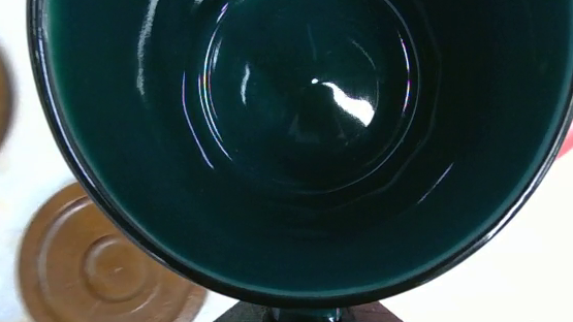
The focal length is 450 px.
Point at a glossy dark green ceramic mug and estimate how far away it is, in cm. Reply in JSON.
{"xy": [310, 113], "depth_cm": 13.5}
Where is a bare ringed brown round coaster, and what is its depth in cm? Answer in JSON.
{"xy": [103, 296], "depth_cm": 26.1}
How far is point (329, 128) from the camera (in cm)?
13.6
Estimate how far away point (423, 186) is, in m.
0.114
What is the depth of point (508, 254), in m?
0.284
